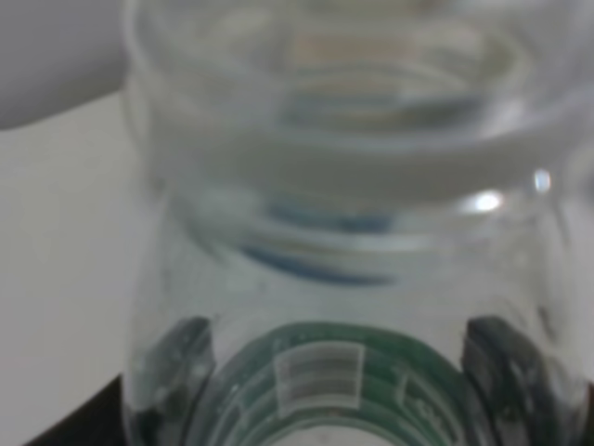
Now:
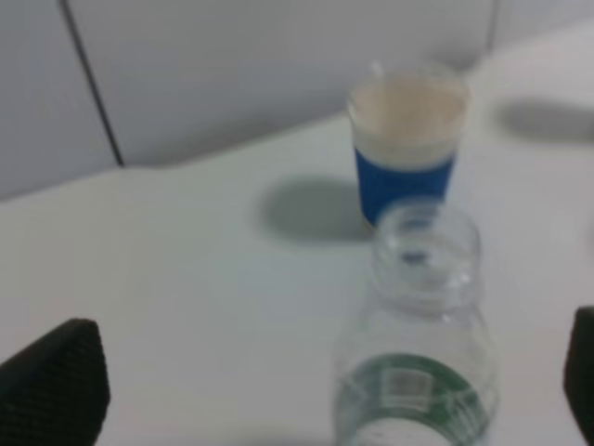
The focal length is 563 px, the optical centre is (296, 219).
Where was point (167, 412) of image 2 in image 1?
out of view
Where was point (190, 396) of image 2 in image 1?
out of view
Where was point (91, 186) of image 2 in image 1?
out of view
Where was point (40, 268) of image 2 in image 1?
out of view
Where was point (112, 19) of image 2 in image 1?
[27, 15]
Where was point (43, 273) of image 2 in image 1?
out of view
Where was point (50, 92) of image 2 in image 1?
out of view
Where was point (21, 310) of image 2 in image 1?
out of view
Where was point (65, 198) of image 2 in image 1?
out of view
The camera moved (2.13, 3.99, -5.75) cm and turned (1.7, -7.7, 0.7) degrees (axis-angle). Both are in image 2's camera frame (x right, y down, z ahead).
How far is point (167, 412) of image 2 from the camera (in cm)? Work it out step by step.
Match in image 1: out of view, so can't triangulate
Depth ≈ 34.0 cm
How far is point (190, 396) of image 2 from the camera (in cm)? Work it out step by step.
Match in image 1: out of view, so can't triangulate
Depth ≈ 34.8 cm
